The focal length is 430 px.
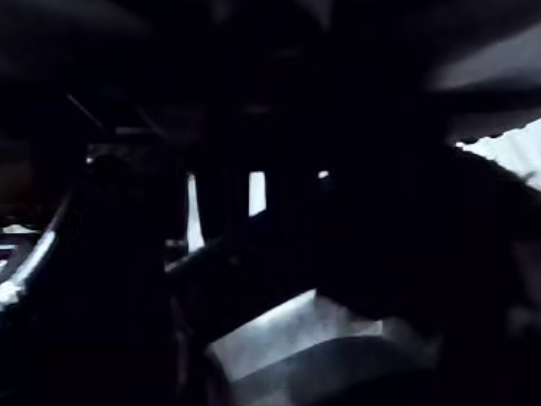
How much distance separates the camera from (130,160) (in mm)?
77

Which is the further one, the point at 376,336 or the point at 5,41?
the point at 376,336

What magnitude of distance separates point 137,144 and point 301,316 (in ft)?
0.271

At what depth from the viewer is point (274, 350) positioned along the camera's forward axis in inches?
5.14

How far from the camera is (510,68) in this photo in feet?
0.232

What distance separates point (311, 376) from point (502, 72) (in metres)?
0.089

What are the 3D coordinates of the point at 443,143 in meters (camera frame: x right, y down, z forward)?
(0.031, -0.010, 0.083)

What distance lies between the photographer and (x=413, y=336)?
0.383 ft

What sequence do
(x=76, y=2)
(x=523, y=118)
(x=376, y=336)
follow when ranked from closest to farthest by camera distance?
(x=76, y=2) → (x=523, y=118) → (x=376, y=336)

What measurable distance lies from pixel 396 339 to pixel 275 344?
3.5cm

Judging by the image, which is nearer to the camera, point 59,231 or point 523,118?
point 59,231

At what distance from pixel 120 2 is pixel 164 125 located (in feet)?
0.063

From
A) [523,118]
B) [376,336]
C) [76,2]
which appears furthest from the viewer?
[376,336]

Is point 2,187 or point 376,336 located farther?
point 376,336

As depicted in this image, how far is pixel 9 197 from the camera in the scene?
63 mm

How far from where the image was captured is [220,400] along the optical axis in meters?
0.100

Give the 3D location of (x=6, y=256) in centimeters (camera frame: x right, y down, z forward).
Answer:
(-3.7, 0.8, 5.8)

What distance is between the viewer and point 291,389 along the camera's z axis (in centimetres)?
12.2

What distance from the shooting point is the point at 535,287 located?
3.81 inches

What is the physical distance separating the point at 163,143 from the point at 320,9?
0.033 metres

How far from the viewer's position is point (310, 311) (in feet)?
0.443

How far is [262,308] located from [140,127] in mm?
58

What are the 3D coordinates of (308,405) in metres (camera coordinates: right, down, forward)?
(0.011, 0.056, 0.118)
